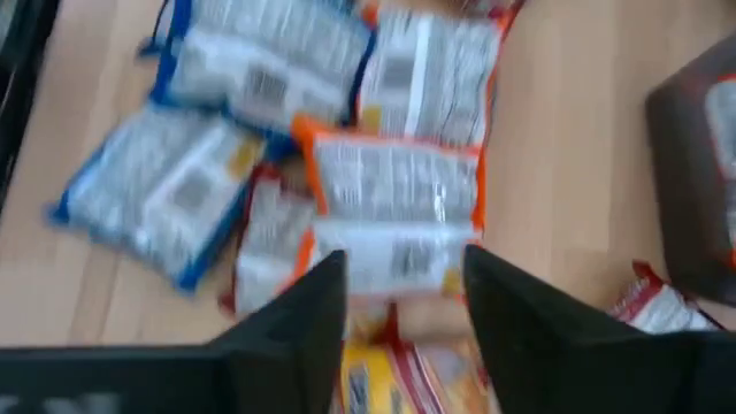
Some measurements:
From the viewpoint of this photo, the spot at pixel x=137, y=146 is 25 cm away.
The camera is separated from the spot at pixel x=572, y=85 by 32 cm.
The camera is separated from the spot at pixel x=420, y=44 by 27 cm.
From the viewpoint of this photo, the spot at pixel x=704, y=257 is 27 cm away.
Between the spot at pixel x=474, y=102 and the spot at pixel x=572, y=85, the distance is 12 cm.
